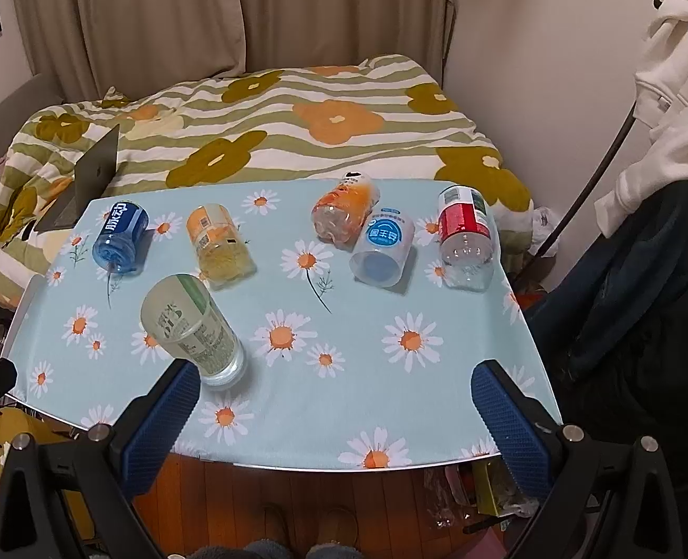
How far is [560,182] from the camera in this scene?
743 mm

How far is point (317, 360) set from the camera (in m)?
0.32

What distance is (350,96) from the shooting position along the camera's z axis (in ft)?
3.44

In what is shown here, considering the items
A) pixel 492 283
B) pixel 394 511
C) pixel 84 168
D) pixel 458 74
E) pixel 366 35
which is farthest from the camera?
pixel 366 35

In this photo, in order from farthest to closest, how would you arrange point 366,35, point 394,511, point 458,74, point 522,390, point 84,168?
point 366,35, point 458,74, point 394,511, point 84,168, point 522,390

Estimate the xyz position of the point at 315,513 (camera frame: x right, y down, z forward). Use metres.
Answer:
(-0.080, 0.712, 0.791)

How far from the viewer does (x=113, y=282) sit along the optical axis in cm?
36.6

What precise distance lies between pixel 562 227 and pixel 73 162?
5.154 ft

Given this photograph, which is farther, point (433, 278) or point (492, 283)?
point (433, 278)

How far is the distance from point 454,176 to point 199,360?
1.948 feet

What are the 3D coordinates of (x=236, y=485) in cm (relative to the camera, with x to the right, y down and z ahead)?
(-33.4, 65.7, 83.1)

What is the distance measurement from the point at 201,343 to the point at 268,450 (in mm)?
118

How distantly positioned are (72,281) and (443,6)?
1.68m

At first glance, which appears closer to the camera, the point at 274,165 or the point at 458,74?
the point at 274,165

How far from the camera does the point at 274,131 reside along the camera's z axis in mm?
843

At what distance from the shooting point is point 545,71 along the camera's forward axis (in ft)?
2.18

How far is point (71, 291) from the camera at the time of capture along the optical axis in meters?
0.35

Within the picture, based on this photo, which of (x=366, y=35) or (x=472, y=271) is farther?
(x=366, y=35)

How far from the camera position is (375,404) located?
291 millimetres

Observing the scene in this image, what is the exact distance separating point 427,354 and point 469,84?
1295 mm

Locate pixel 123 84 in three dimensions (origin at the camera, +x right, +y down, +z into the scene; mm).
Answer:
(-1217, -1075, 1226)

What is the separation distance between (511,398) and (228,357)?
25.5cm

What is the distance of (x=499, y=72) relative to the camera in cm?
89.9
